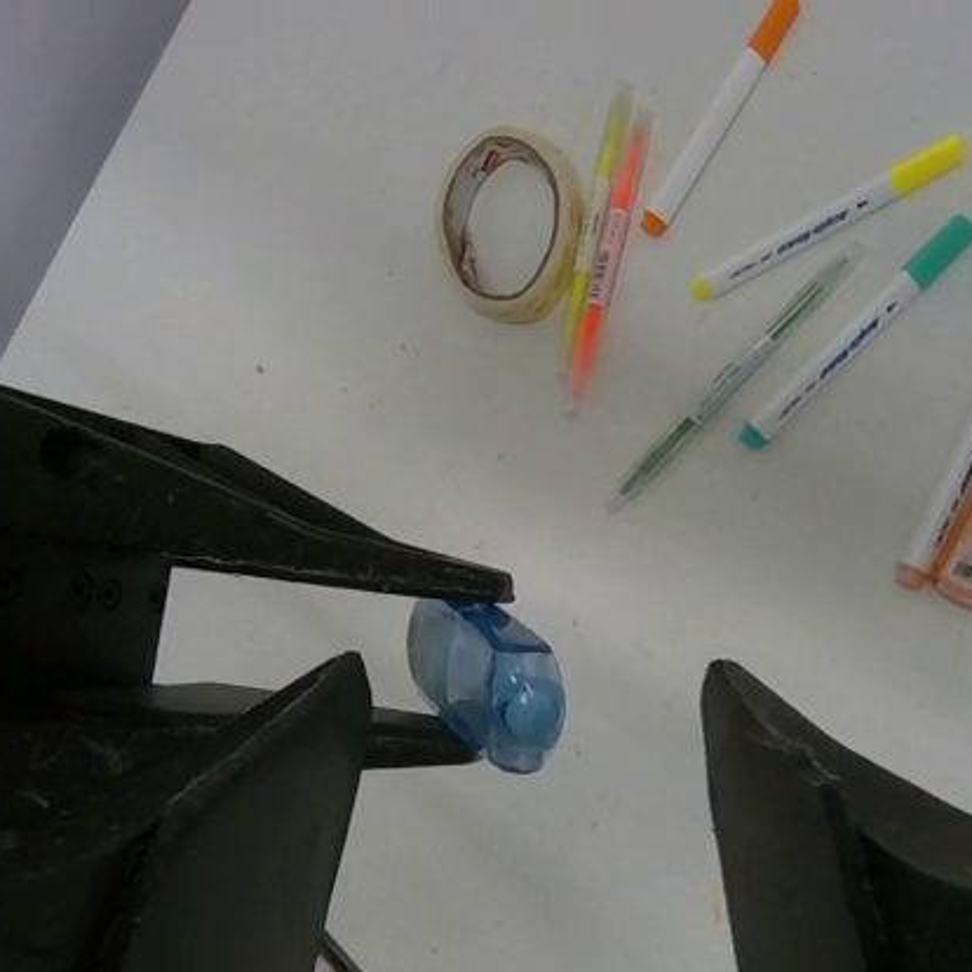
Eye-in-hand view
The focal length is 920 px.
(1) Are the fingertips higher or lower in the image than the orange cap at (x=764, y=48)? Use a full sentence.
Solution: In the image, the fingertips appear lower than the orange cap at (x=764, y=48).
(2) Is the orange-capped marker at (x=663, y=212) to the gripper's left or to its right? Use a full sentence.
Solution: Horizontally, the orange-capped marker at (x=663, y=212) is offset from the gripper to the right.
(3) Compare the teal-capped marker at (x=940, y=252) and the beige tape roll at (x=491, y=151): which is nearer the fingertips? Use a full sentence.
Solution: Looking at the teal-capped marker at (x=940, y=252) and the beige tape roll, the one closer to the robot's fingers is the teal-capped marker.
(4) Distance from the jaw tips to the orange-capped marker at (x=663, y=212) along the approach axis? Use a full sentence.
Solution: Along the tool axis, the orange-capped marker at (x=663, y=212) sits beyond the tool tip by 32.4 cm.
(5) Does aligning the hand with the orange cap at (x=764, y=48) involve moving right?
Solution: yes
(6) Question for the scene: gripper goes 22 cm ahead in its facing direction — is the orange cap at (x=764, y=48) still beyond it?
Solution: yes
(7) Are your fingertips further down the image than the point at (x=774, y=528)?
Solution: Yes.
